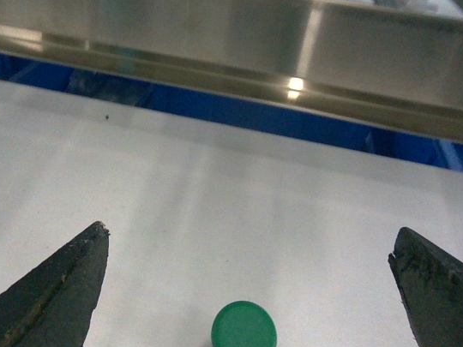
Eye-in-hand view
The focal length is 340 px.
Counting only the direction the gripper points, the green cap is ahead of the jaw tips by forty-one millimetres.
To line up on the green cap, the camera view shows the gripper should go down.
